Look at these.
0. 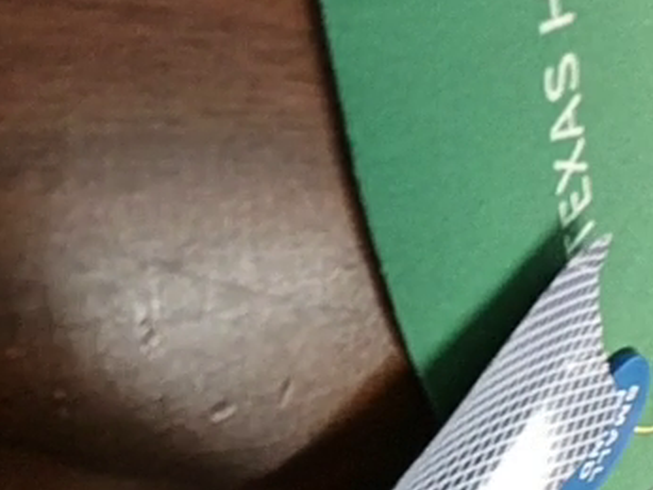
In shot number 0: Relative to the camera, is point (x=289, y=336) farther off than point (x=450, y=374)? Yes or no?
no
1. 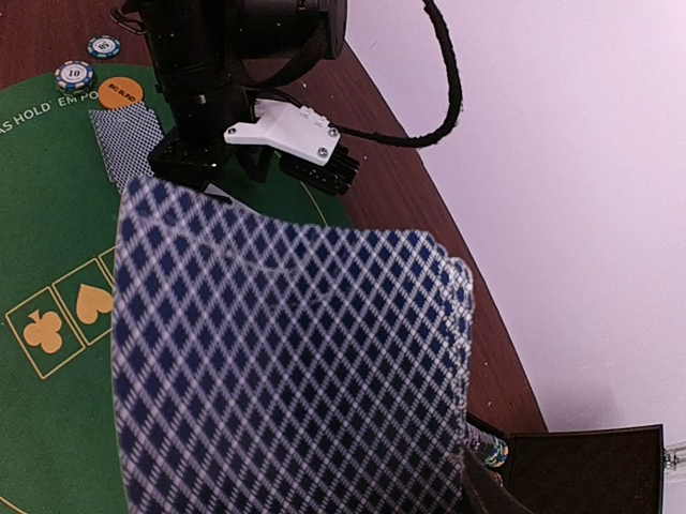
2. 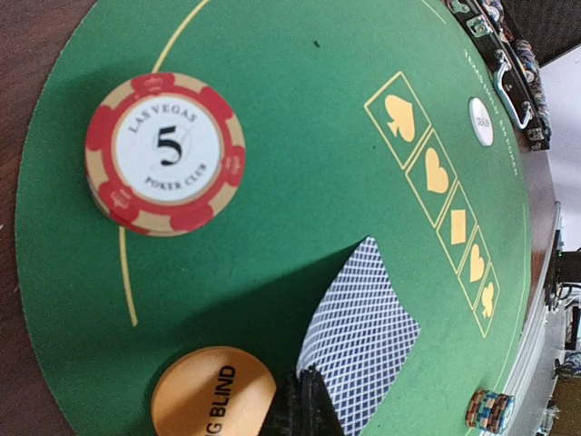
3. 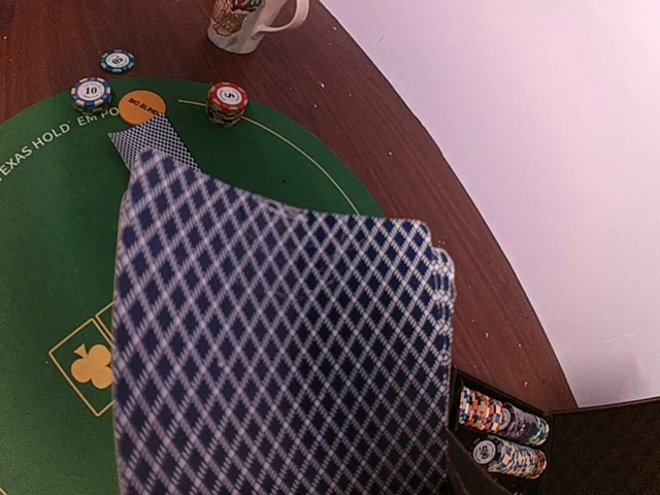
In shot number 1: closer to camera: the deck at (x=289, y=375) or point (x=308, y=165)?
the deck at (x=289, y=375)
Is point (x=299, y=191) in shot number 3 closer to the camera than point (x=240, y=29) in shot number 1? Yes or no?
no
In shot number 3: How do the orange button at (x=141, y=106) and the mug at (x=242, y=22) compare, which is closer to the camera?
the orange button
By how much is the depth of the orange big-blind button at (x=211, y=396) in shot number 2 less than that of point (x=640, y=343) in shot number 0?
7.5 cm
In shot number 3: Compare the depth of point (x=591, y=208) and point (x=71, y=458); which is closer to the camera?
point (x=71, y=458)
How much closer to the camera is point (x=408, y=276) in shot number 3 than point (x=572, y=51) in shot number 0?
3.6 cm
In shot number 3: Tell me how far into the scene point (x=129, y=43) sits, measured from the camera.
about 31.7 cm
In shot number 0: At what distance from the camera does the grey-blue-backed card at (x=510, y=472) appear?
about 11.8 cm
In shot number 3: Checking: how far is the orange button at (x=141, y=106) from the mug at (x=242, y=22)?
about 17.0 cm
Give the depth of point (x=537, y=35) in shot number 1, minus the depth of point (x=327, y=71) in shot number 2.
27.0 cm
